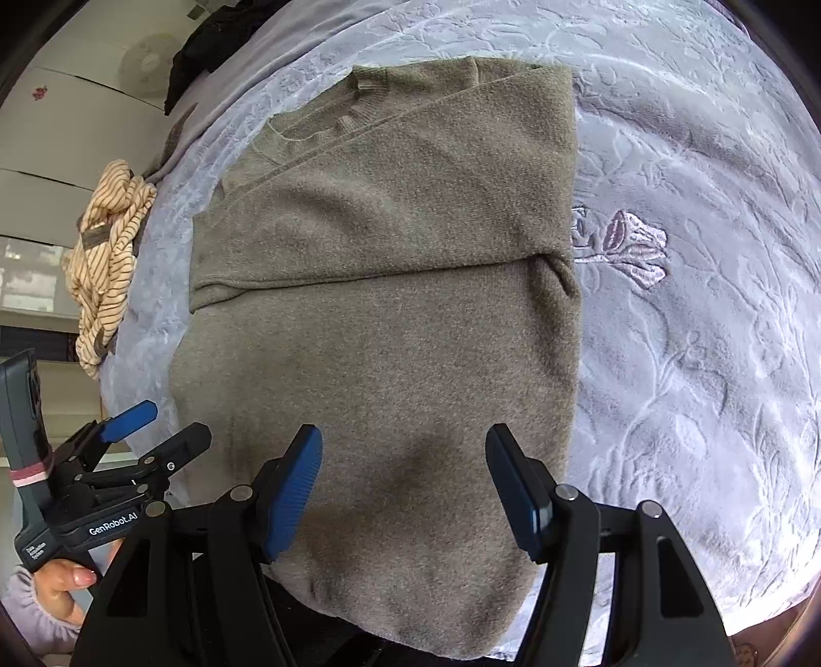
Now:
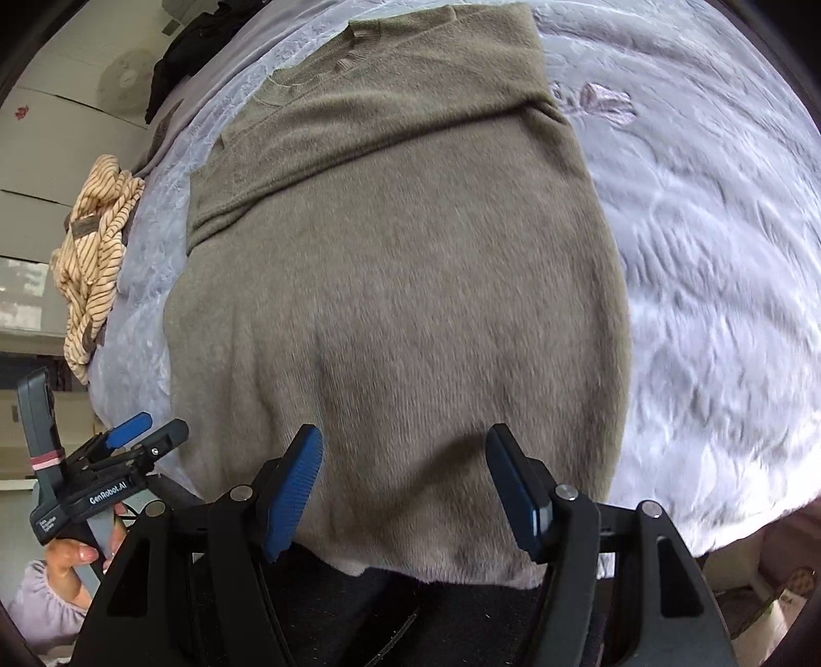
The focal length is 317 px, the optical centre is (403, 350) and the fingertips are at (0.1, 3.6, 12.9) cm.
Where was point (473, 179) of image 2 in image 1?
[451, 366]
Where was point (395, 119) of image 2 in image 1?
[383, 251]
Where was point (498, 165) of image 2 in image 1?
[481, 351]
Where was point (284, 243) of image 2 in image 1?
[273, 365]
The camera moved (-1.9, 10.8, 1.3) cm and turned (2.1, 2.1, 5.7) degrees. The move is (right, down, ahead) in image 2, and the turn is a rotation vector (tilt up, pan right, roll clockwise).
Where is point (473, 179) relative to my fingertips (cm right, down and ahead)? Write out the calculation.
Same point in image 1: (451, 366)
Lens distortion: too large to triangulate
Estimated depth ~ 15.6 cm
Right of the camera ~ 3.9 cm
Down from the camera ~ -9.6 cm
Offset = (right, down, depth) - fingertips = (3.9, -9.6, 15.6) - (0.1, 3.6, 12.9) = (3.8, -13.2, 2.7) cm
Between the fingers? no
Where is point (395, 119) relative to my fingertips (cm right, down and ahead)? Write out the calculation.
Same point in image 1: (383, 251)
Lens distortion: too large to triangulate
Estimated depth ~ 17.8 cm
Right of the camera ~ -0.6 cm
Down from the camera ~ -16.1 cm
Offset = (right, down, depth) - fingertips = (-0.6, -16.1, 17.8) - (0.1, 3.6, 12.9) = (-0.7, -19.7, 4.9) cm
Between the fingers? no
